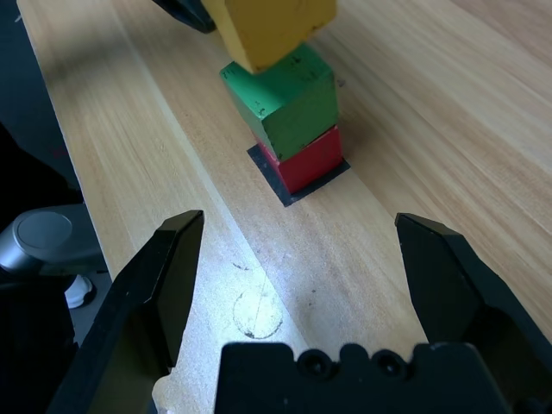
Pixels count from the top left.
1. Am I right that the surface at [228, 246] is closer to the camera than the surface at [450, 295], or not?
No.
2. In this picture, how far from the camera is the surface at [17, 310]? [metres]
0.348 metres.
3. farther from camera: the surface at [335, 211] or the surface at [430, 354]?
The surface at [335, 211].
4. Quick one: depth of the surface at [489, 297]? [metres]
0.078 metres.
